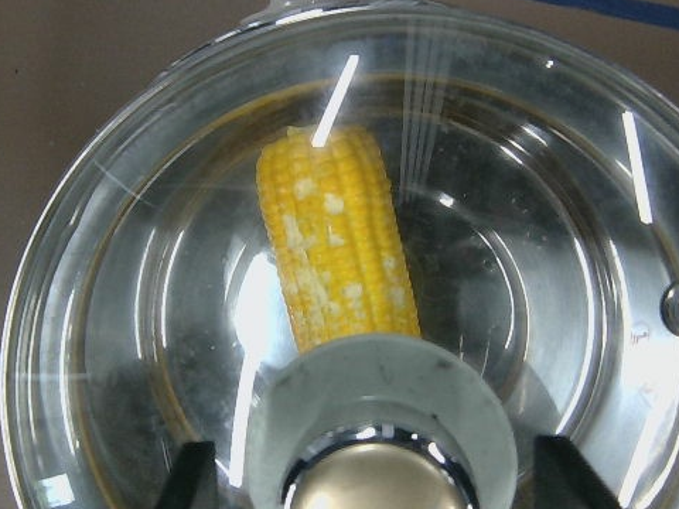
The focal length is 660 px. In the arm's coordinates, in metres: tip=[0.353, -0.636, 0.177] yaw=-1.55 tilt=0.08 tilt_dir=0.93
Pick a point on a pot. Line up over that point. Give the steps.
Pot: pixel (586, 248)
Going straight down, the gripper lands at: (372, 463)
Offset right in the image ≈ 0.082 m
Offset up in the image ≈ 0.042 m
Image right, in the arm's axes = (cos(yaw), sin(yaw)) = (cos(-1.55), sin(-1.55)) = (0.021, -1.000)
Image up, in the arm's axes = (-sin(yaw), cos(yaw)) = (1.000, 0.021)
Move = offset right * image right + offset up * image up = 0.082 * (0.021, -1.000) + 0.042 * (1.000, 0.021) = (0.044, -0.081) m
New position = tip + move = (0.353, -0.636) + (0.044, -0.081) = (0.397, -0.717) m
Length of the move = sqrt(0.044^2 + (-0.081)^2) = 0.092 m
Already lined up (within 0.02 m)? 0.092 >= 0.02, so no
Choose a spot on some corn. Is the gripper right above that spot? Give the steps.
Corn: pixel (326, 204)
Going straight down, the gripper lands at: (372, 463)
Offset right in the image ≈ -0.015 m
Offset up in the image ≈ 0.061 m
Image right, in the arm's axes = (cos(yaw), sin(yaw)) = (cos(-1.55), sin(-1.55)) = (0.021, -1.000)
Image up, in the arm's axes = (-sin(yaw), cos(yaw)) = (1.000, 0.021)
Move = offset right * image right + offset up * image up = -0.015 * (0.021, -1.000) + 0.061 * (1.000, 0.021) = (0.061, 0.016) m
New position = tip + move = (0.353, -0.636) + (0.061, 0.016) = (0.414, -0.620) m
Length of the move = sqrt(0.061^2 + 0.016^2) = 0.063 m
Lined up (within 0.02 m)? 0.063 >= 0.02, so no
